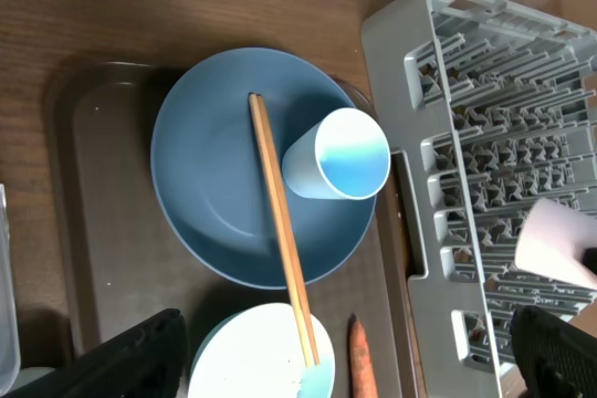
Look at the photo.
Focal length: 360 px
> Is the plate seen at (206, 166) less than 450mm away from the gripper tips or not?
Yes
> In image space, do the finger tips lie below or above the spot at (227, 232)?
Below
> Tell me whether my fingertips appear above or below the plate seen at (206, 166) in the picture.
Below
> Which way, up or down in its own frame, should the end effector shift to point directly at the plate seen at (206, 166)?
Down
